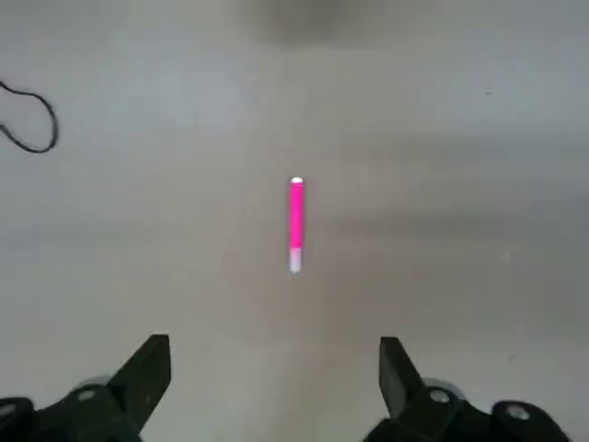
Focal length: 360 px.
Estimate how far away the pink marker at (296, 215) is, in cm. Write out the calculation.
True span ≈ 13.6 cm
Edge pixels: (296, 273), (297, 177)
Span in pixels = √((297 − 296)² + (273 − 177)²) = 96 px
Distance from the camera = focal length × true span / span in pixels = 360 × 13.6 / 96 = 51.0 cm
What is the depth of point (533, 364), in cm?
55.2
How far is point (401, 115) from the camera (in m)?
0.454
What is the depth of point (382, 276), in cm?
51.7
